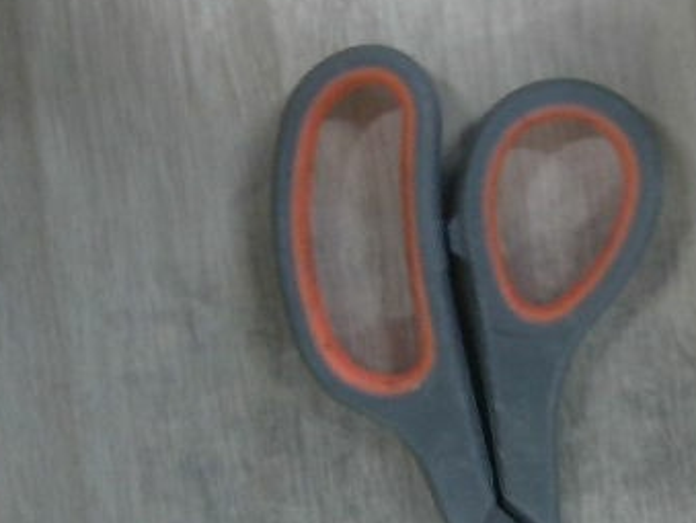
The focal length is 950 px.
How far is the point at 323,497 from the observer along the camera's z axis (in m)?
0.205

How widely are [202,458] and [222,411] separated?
0.011 meters

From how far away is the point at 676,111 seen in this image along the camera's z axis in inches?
7.50

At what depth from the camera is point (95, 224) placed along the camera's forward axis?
0.674ft

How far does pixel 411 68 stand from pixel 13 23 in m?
0.081

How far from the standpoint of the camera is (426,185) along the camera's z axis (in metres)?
0.189

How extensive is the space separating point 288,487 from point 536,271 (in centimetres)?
7.0

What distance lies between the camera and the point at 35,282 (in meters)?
0.208

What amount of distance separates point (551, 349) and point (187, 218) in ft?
0.261

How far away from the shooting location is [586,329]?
19.0 cm

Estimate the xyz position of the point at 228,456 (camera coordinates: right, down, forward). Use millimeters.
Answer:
(-25, 42, 206)

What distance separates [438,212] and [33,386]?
0.094 meters

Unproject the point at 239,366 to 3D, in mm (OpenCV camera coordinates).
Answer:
(-23, 22, 204)

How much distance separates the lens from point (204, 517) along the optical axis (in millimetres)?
208

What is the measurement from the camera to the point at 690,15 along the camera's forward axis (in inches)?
7.43

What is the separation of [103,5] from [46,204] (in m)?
0.042

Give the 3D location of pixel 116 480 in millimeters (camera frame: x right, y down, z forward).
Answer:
(-49, 47, 209)

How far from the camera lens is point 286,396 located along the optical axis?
0.669 ft
